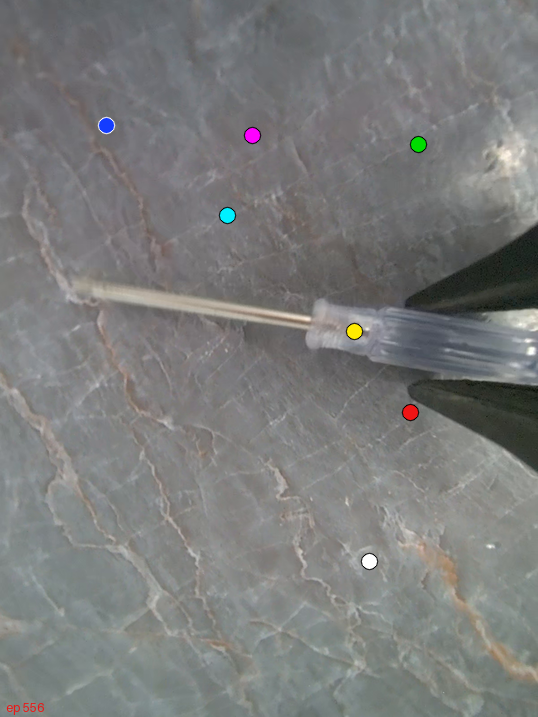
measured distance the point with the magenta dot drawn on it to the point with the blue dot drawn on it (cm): 4
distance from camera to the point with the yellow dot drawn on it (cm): 10
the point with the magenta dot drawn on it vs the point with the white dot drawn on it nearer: point with the magenta dot drawn on it
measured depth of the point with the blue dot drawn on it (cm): 9
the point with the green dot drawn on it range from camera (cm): 9
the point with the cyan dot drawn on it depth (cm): 9
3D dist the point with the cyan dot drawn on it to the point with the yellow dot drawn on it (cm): 5
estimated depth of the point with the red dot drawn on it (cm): 11
